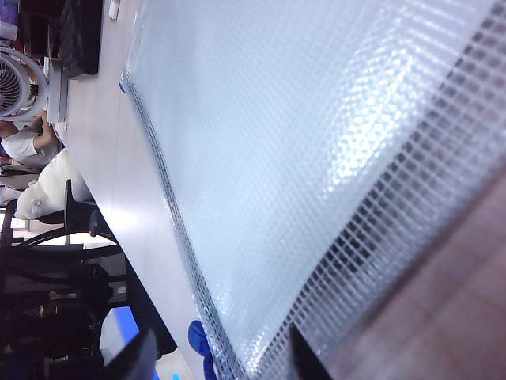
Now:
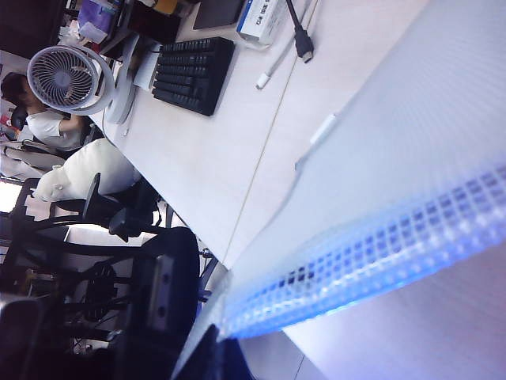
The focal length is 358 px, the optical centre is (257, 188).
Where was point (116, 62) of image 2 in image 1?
[45, 58]
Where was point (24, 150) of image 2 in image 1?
[5, 174]
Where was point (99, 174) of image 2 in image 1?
[69, 181]
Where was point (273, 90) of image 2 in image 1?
[121, 18]
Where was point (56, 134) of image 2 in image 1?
[33, 152]
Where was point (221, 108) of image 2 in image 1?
[101, 63]
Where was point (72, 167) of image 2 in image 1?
[46, 180]
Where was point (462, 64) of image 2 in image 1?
out of view
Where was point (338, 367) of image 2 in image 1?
[170, 308]
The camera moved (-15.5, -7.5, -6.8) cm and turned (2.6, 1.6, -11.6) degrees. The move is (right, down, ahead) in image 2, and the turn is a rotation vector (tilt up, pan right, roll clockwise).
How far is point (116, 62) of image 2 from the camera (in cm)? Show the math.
Same point in image 1: (45, 58)
Lens distortion: small
Without the rotation = (45, 58) rotated by (-2.6, -1.6, 11.6) degrees = (64, 34)
Disparity in x = 64 − 116 = -52 px
Pixels from centre = 64 − 257 = -193 px
Depth = (focal length × move right − pixels from centre × move ahead) ÷ disparity = (358 × (-15.5) − (-193) × (-6.8)) ÷ (-52) = (-5549 − 1312.4) ÷ (-52) = -6861.4 ÷ (-52) = 131.9 cm
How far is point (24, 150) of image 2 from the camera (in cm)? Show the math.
Same point in image 1: (5, 174)
Lens distortion: small
Without the rotation = (5, 174) rotated by (-2.6, -1.6, 11.6) degrees = (-3, 138)
Disparity in x = -3 − 24 = -27 px
Pixels from centre = -3 − 257 = -260 px
Depth = (focal length × move right − pixels from centre × move ahead) ÷ disparity = (358 × (-15.5) − (-260) × (-6.8)) ÷ (-27) = (-5549 − 1768) ÷ (-27) = -7317 ÷ (-27) = 271.0 cm
